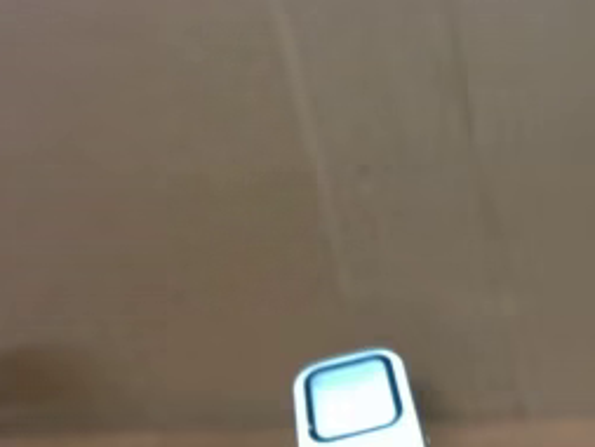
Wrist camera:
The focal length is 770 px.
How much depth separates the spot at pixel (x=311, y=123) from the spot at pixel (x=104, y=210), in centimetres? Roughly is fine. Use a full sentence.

Relative to the spot at pixel (x=311, y=123), the spot at pixel (x=104, y=210) is further back by 13 centimetres.

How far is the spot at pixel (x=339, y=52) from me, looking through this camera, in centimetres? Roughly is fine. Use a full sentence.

Along the camera's viewing axis, the spot at pixel (x=339, y=52) is 63 centimetres out.

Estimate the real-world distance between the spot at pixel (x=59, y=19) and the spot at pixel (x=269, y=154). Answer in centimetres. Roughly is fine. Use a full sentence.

The actual distance between the spot at pixel (x=59, y=19) and the spot at pixel (x=269, y=154) is close to 22 centimetres.

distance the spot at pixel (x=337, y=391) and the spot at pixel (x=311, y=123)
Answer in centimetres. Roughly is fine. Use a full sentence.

The spot at pixel (x=337, y=391) and the spot at pixel (x=311, y=123) sit about 22 centimetres from each other.

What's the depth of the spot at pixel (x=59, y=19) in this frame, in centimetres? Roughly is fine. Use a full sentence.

In camera coordinates, the spot at pixel (x=59, y=19) has a depth of 74 centimetres.

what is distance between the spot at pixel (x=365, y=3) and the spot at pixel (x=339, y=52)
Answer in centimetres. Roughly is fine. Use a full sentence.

The spot at pixel (x=339, y=52) lies at a distance from the spot at pixel (x=365, y=3) of about 4 centimetres.

